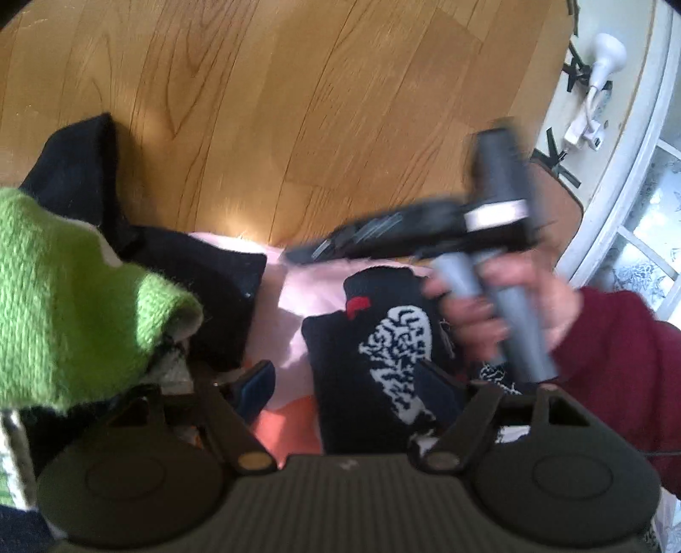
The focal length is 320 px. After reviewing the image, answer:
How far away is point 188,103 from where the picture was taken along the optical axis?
8.72 inches

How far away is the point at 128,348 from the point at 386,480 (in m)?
0.075

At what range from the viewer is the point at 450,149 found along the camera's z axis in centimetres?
33.7

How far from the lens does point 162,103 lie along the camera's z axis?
21.2cm

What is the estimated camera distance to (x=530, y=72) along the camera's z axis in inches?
11.86

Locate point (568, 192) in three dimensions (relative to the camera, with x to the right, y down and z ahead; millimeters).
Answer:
(412, -190, 472)

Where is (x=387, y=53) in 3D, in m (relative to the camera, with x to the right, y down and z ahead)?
(0.039, -0.239, 0.250)

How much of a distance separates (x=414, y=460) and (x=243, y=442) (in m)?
0.039

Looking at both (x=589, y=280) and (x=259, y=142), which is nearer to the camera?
(x=259, y=142)

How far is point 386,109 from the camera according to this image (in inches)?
11.30

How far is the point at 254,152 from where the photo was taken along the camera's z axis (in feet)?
0.889

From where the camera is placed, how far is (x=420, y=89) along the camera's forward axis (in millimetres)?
283

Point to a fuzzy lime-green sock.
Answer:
(64, 289)

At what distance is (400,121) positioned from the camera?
0.982 feet

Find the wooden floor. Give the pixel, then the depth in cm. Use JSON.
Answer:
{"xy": [264, 106], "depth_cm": 24.9}

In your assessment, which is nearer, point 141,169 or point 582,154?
point 141,169

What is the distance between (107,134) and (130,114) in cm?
2.8

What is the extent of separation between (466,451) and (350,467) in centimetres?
2.6

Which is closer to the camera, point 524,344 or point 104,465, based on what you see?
point 104,465
